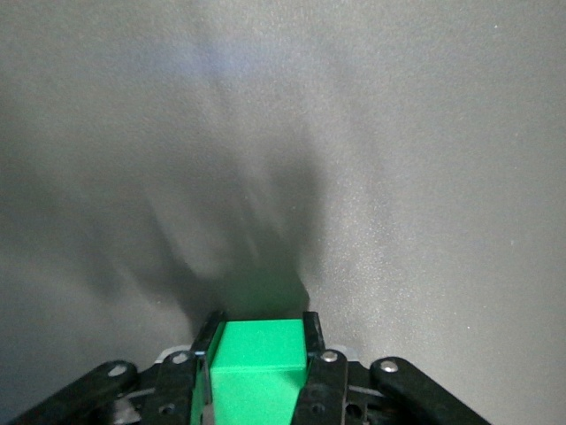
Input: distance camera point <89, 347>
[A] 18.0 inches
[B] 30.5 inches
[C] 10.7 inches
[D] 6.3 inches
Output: [D] 6.3 inches
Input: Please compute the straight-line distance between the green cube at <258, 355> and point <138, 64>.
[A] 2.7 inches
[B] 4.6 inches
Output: [B] 4.6 inches
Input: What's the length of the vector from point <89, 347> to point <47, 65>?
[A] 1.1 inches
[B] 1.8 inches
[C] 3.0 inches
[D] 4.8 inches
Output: [D] 4.8 inches
